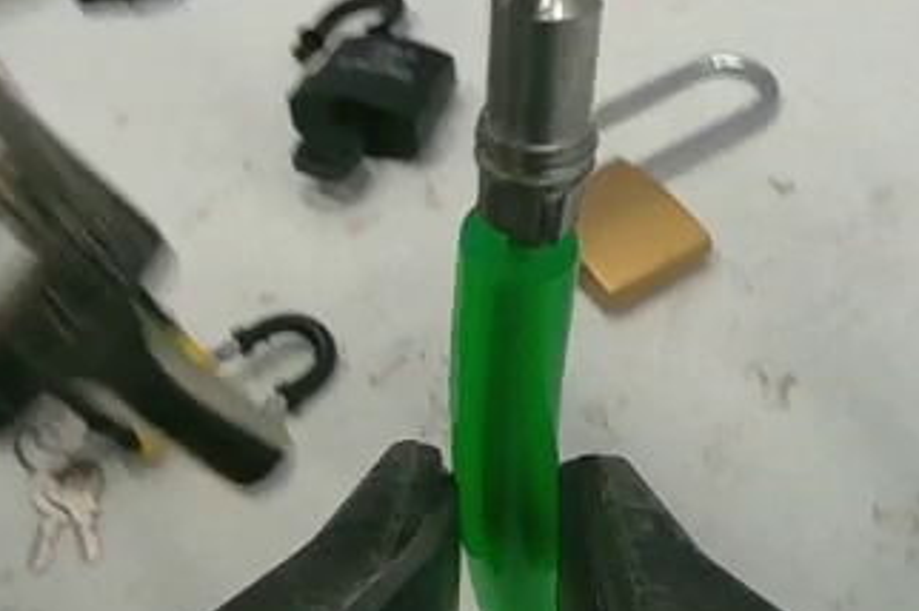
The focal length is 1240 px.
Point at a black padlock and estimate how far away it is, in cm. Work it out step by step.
Position in the image: (366, 104)
Edges: (290, 108), (450, 54)
Size in the image = sqrt((450 - 290)^2 + (108 - 54)^2) = 169 px
Physical size ≈ 6.9 cm
Distance = focal length * physical size / size in the image = 1240 * 6.9 / 169 = 50.6 cm
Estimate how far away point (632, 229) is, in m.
0.45
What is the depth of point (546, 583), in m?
0.14
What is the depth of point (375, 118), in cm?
49.1
